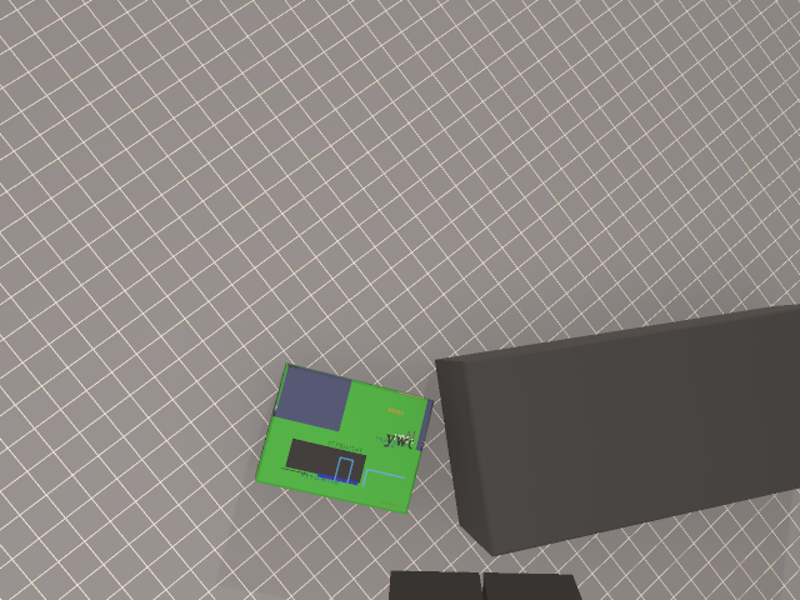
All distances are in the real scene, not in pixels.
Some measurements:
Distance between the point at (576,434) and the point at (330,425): 3.3 inches
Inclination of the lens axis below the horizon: 78°
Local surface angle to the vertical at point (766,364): 90°
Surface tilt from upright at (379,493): 90°
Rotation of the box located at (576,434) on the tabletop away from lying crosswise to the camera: 8°
